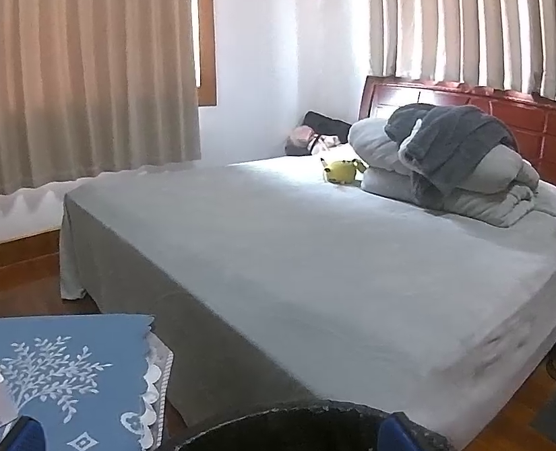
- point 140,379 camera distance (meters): 0.46
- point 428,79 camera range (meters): 2.49
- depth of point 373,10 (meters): 2.62
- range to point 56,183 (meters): 2.12
